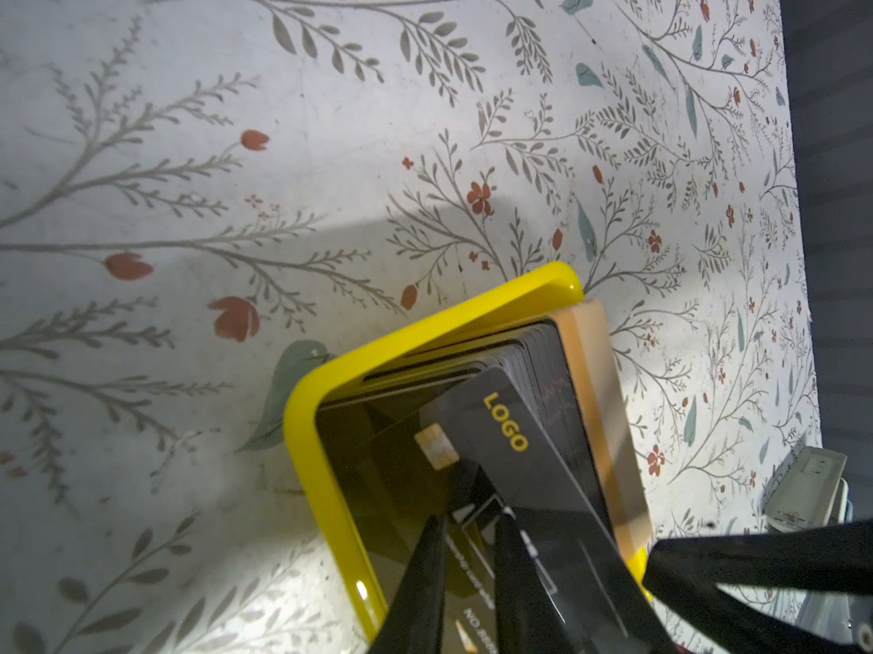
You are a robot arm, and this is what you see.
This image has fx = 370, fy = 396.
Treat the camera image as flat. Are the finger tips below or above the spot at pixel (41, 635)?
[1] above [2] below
[1]
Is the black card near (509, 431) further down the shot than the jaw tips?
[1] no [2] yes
[1]
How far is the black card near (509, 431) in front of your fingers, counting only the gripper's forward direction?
0.8 centimeters
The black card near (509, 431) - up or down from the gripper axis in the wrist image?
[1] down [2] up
[2]
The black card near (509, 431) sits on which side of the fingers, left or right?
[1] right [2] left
[1]
